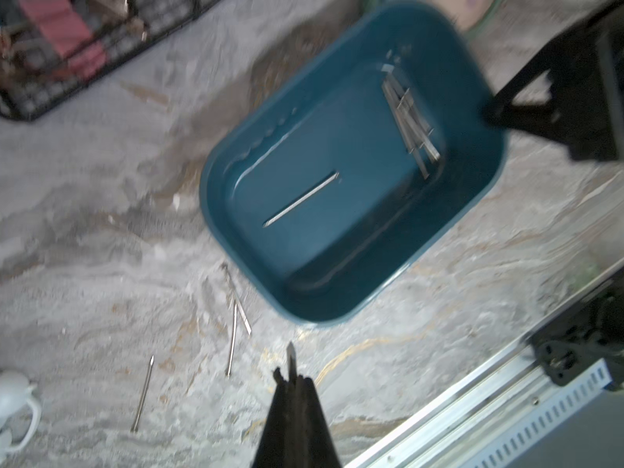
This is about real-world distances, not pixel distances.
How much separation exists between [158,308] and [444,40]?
33.6 cm

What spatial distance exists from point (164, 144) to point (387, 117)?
21.8 centimetres

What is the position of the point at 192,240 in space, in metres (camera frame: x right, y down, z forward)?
(-0.117, 0.006, 0.248)

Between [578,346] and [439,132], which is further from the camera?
[578,346]

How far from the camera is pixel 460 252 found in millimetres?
300

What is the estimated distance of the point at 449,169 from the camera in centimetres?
28.0

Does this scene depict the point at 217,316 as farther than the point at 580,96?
Yes

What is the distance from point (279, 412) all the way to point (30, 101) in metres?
0.313

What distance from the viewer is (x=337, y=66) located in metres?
0.227

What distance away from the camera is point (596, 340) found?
0.332 metres

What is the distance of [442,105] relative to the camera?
25.9cm

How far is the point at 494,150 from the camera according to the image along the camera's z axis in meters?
0.235

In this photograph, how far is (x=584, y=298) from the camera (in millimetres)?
335

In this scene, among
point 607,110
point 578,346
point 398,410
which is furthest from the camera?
point 578,346

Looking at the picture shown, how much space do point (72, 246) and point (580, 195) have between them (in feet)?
1.775

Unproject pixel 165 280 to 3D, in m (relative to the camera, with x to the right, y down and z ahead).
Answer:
(-0.143, 0.043, 0.246)

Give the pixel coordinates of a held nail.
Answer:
(290, 354)

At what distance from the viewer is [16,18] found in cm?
20.3
